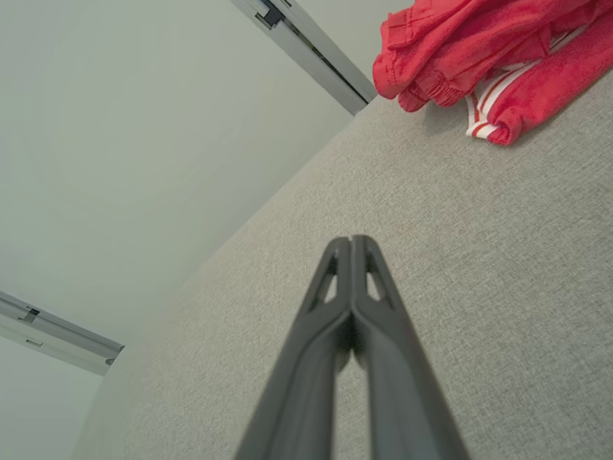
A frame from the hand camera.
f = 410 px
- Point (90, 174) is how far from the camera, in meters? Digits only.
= 0.931
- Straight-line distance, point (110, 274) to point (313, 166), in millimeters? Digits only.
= 825
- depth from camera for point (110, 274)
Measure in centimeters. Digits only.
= 110.6
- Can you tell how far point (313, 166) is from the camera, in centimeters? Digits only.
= 48.5
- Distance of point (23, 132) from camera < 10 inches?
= Nope.
